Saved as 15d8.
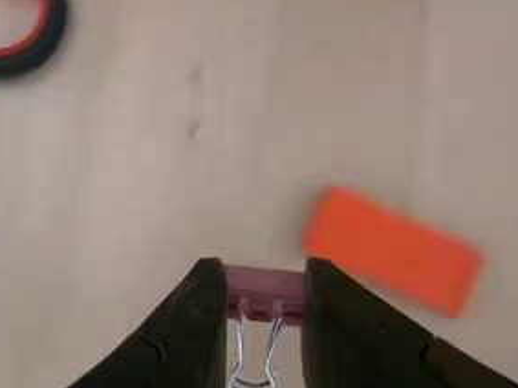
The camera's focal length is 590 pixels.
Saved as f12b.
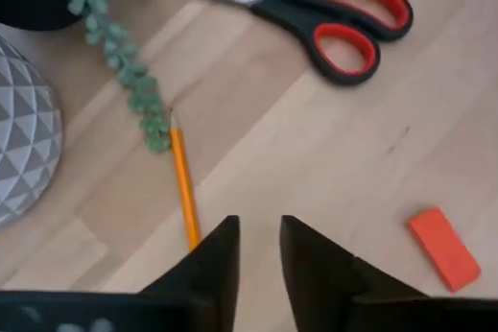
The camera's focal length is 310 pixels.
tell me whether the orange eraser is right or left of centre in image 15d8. Right.
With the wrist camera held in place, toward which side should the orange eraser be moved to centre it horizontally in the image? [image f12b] Left.
